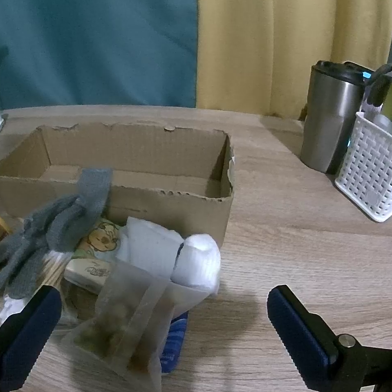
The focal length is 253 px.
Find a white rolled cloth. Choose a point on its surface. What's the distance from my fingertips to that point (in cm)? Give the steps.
Where the fingertips would meet: pixel (167, 283), depth ≈ 12.9 cm
White rolled cloth: pixel (192, 260), depth ≈ 19.3 cm
Forward = object depth − fingertip depth = 19.3 − 12.9 = 6.4 cm
Right of the fingertips ≈ 2.0 cm
Down from the fingertips ≈ 0.0 cm
Distance = √(forward² + right² + down²) = √(6.4² + 2.0² + 0.0²) = 6.7 cm
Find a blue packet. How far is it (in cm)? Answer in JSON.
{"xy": [176, 338], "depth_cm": 16.1}
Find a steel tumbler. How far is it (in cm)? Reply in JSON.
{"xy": [331, 117], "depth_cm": 27.4}
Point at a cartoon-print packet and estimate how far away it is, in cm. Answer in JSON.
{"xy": [98, 252], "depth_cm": 20.0}
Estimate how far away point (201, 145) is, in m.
0.286
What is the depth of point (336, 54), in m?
0.373
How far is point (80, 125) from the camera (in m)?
0.301
